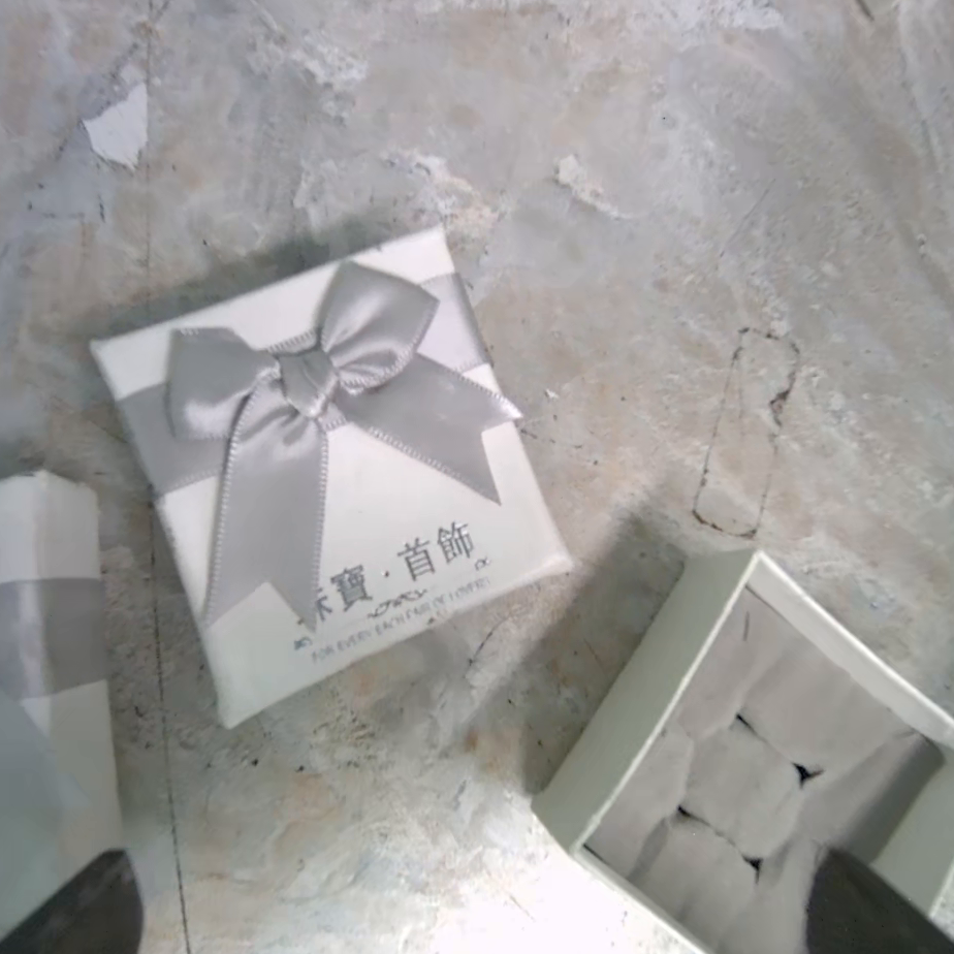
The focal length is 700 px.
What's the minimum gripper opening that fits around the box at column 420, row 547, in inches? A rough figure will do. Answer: Roughly 3 inches.
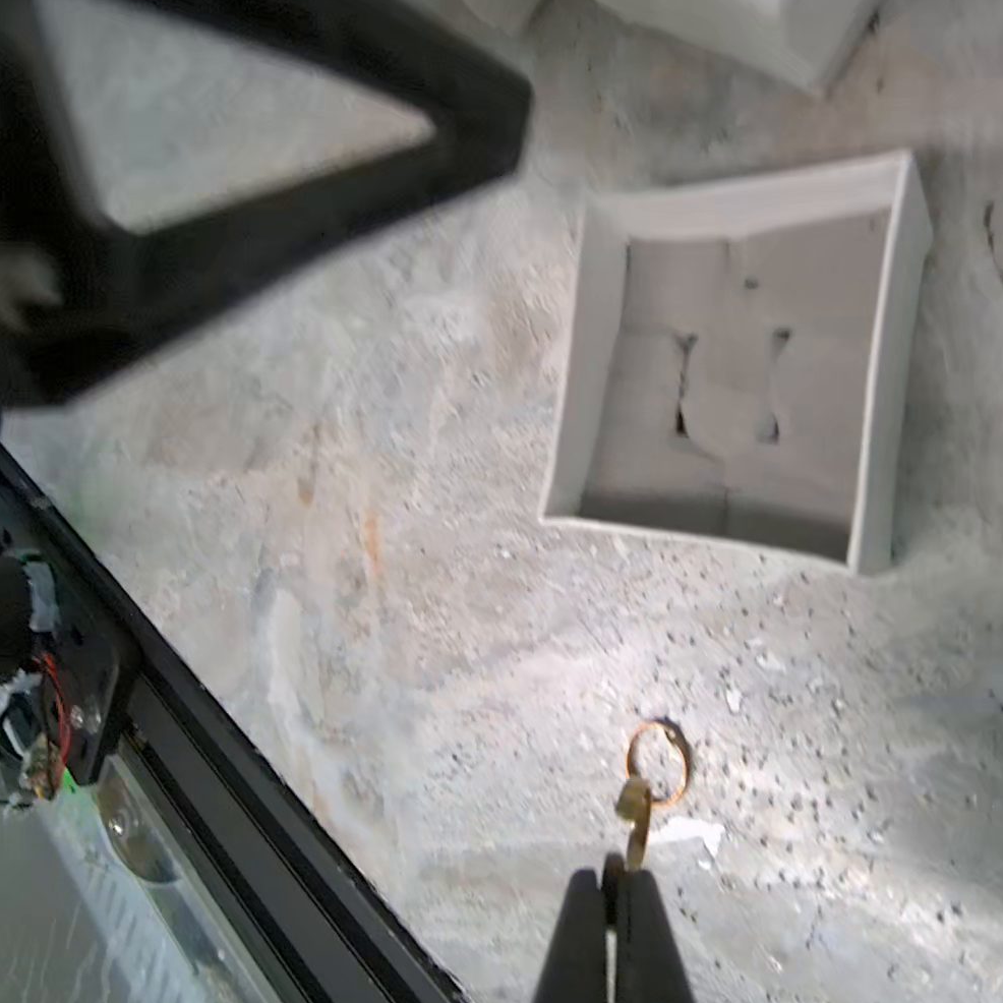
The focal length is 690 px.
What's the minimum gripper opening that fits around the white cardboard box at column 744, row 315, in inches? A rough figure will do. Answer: Roughly 3 inches.
